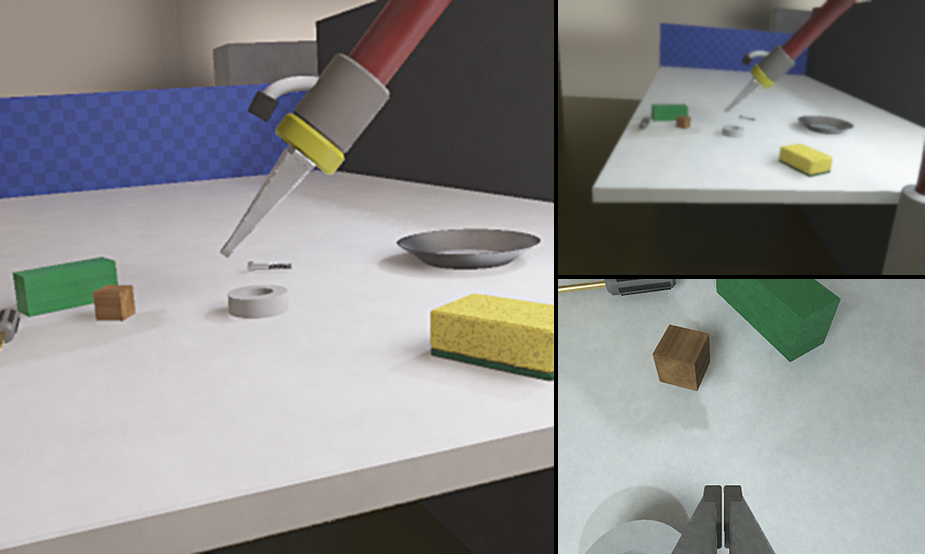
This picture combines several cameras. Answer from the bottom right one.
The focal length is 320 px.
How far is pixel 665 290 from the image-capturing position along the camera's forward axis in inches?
11.12

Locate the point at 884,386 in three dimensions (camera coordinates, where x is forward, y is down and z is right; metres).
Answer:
(0.237, -0.022, 0.105)

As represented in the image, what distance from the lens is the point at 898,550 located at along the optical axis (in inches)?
6.97

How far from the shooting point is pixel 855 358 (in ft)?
0.823

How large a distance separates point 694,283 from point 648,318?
6.0cm

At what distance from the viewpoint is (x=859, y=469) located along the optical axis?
0.660 feet

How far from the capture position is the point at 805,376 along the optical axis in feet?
0.782

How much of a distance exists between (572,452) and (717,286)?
0.599 ft

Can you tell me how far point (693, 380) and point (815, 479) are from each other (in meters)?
0.103

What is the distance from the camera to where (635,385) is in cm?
22.6

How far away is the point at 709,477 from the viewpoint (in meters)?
0.193

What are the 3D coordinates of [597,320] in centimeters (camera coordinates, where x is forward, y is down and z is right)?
(25.8, -8.0, -12.0)

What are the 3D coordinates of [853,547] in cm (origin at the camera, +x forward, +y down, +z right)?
(17.6, 7.2, 6.1)

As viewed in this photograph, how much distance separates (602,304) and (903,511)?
0.910ft

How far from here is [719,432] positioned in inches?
8.25

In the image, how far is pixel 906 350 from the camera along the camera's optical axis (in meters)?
0.258

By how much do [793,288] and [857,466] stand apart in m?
0.129

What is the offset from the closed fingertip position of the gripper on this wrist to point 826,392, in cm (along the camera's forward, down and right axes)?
(9.7, -5.2, 7.0)

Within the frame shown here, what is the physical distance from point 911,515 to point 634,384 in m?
0.198
